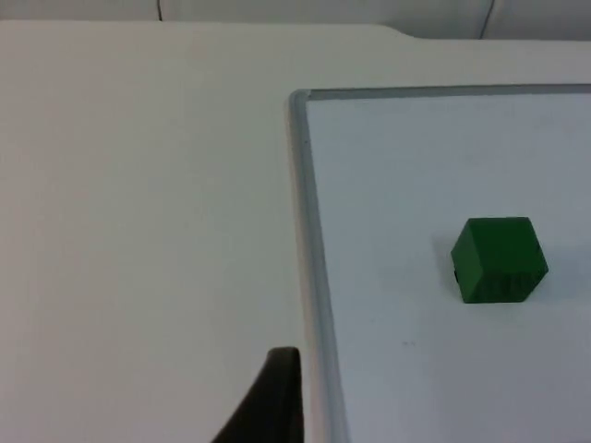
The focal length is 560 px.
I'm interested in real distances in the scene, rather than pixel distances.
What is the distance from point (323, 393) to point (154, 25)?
0.459 meters

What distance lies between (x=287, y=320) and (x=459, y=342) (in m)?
0.129

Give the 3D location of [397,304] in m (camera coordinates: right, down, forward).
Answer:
(0.077, 0.057, 0.442)

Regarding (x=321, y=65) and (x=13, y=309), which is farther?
(x=321, y=65)

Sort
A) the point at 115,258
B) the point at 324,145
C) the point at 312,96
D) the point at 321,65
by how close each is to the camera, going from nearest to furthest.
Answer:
the point at 115,258
the point at 324,145
the point at 312,96
the point at 321,65

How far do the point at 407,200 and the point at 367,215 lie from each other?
4.2cm

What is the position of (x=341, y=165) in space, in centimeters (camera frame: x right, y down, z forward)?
(3.9, -6.1, 52.6)

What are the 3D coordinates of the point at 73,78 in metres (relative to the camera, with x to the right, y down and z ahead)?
(-0.228, -0.154, 0.577)

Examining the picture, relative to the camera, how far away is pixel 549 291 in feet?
1.502

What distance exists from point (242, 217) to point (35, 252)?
16.5cm

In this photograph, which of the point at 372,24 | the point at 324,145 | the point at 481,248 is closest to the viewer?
the point at 481,248

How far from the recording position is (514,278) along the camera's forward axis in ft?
1.351

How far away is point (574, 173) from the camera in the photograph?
53.9cm

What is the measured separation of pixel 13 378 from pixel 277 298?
0.190 meters

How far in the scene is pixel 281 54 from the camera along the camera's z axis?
24.60 inches

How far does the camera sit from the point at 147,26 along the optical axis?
0.638m

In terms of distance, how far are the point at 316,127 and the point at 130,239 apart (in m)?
0.210

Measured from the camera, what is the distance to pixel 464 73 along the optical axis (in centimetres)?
62.6

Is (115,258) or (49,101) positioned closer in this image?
(115,258)

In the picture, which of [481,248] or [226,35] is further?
[226,35]

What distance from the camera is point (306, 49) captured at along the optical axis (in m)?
0.634

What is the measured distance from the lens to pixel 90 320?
1.370 feet

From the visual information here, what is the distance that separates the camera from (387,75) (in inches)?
24.29
